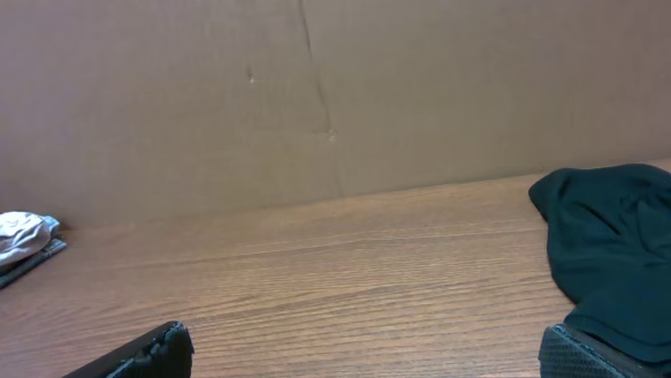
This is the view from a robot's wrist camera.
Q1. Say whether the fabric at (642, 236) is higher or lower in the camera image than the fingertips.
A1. higher

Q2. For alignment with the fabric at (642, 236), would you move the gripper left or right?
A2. right

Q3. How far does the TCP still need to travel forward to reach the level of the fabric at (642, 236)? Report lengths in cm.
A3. 25.8

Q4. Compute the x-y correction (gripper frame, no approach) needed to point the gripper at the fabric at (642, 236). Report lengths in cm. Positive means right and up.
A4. (28.0, -11.3)

